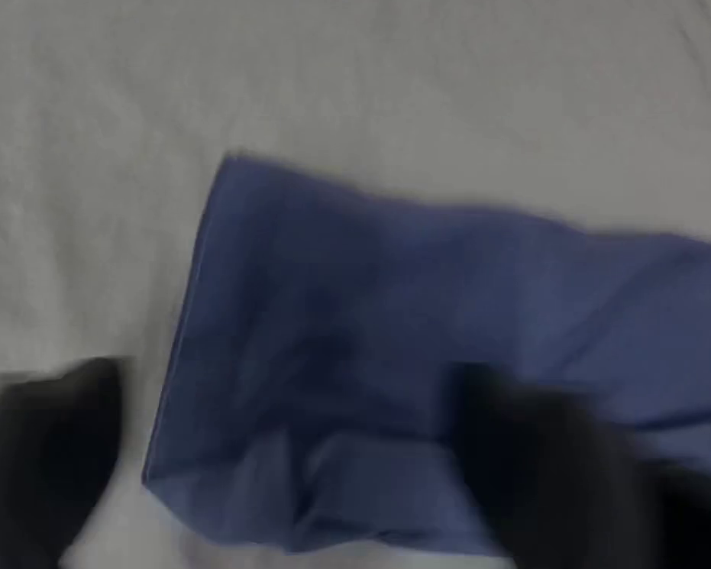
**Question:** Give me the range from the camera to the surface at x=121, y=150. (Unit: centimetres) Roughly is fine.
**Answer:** 17 cm.

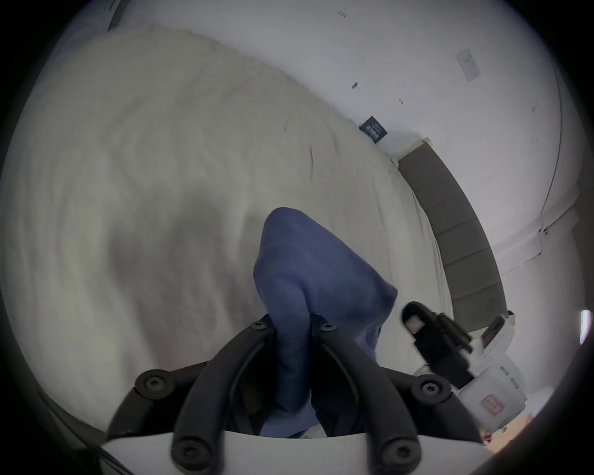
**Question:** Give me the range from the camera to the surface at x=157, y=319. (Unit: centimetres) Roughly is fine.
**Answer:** 10 cm.

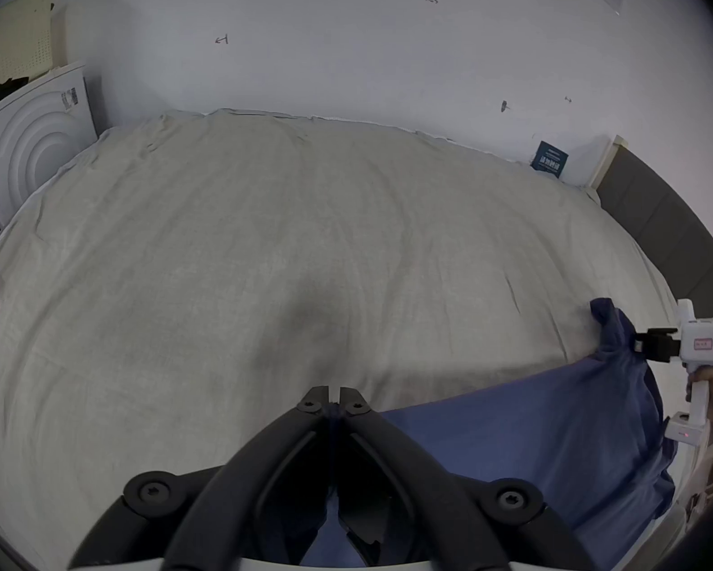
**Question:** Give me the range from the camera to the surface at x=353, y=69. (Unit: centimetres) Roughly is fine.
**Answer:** 61 cm.

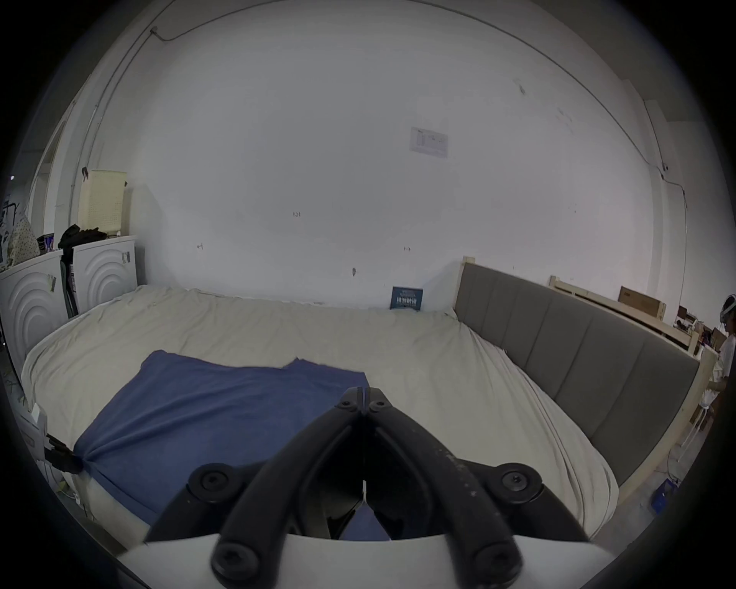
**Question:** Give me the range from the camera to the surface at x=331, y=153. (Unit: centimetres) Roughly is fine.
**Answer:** 99 cm.

